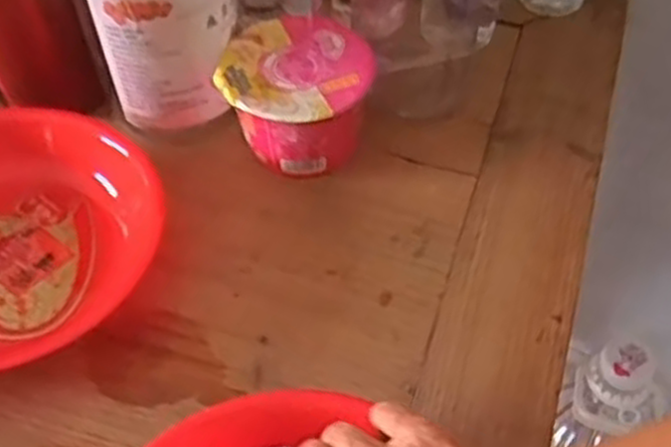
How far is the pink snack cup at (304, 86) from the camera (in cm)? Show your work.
Edges: (212, 78), (375, 78)
True size: about 10.9 cm
Size in pixels = 375 - 212 = 163 px
Focal length: about 800 px
Depth = focal length * true size / size in pixels = 800 * 10.9 / 163 = 53.5 cm
